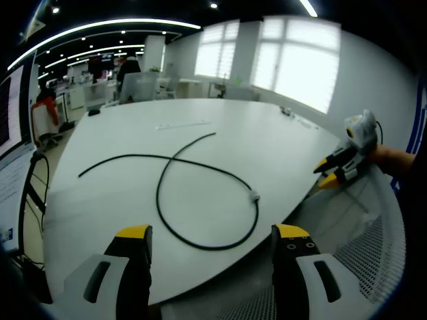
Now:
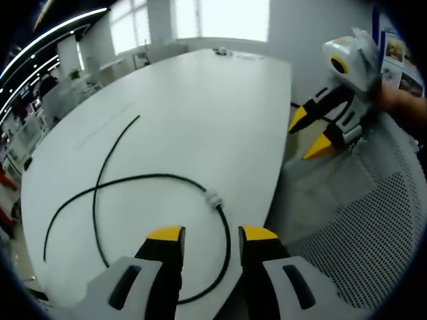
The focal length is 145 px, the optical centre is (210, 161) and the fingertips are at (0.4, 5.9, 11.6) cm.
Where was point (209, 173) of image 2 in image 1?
[256, 183]
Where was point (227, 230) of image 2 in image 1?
[257, 215]
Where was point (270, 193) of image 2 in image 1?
[291, 209]
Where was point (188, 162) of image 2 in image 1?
[245, 172]
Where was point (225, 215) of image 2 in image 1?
[258, 207]
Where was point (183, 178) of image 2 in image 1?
[238, 178]
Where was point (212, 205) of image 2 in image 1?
[252, 198]
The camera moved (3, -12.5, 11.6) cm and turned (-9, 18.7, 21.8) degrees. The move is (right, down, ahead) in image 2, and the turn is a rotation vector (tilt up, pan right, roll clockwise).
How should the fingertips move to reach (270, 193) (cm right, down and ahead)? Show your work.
In image 1: (291, 209)
Lens distortion: too large to triangulate
Estimated depth ≈ 25.1 cm
Right of the camera ≈ 11.3 cm
Down from the camera ≈ 5.9 cm
Offset = (right, down, depth) - fingertips = (11.3, 5.9, 25.1) - (0.4, 5.9, 11.6) = (10.9, 0.0, 13.5) cm
Between the fingers? no
